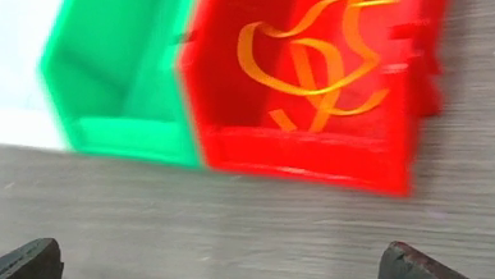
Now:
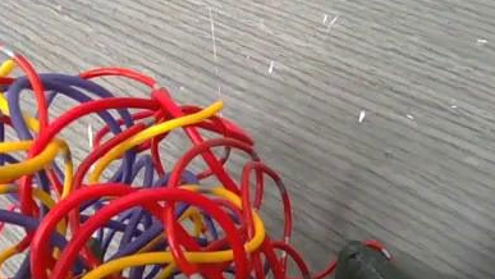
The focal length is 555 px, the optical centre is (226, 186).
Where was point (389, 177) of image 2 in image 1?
out of view
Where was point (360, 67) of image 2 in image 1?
out of view
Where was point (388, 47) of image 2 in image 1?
out of view
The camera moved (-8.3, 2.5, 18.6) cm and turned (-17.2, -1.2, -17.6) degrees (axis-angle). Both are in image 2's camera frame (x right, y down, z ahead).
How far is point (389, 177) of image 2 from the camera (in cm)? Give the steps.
In image 1: out of view, so can't triangulate
Depth ≈ 15.2 cm
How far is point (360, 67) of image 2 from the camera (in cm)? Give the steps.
In image 1: out of view, so can't triangulate
Depth ≈ 16.3 cm
